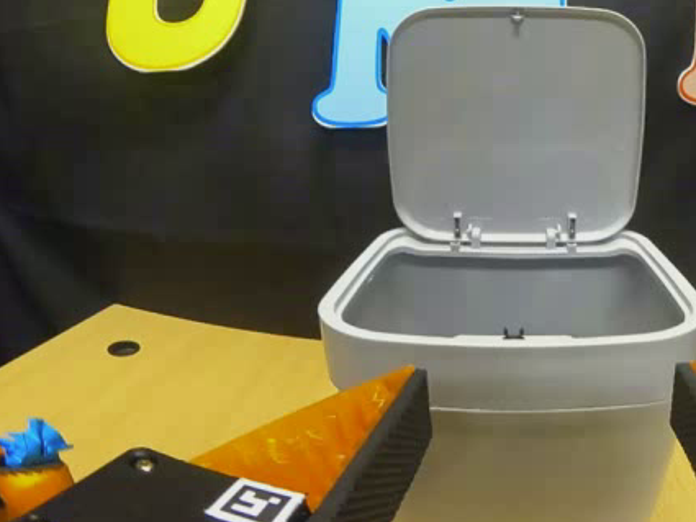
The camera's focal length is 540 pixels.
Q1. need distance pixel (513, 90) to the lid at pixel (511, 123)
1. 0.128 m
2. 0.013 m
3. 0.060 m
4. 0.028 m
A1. 4.

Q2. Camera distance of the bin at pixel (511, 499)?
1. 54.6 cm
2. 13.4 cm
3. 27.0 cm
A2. 3.

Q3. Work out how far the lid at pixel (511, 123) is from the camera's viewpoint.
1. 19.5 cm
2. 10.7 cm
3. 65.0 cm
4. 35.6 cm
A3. 4.

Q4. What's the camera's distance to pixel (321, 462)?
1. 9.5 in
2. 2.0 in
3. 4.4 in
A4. 3.

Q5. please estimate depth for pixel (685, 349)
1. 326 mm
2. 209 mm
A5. 2.

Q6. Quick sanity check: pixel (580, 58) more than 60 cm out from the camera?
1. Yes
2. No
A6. 2.

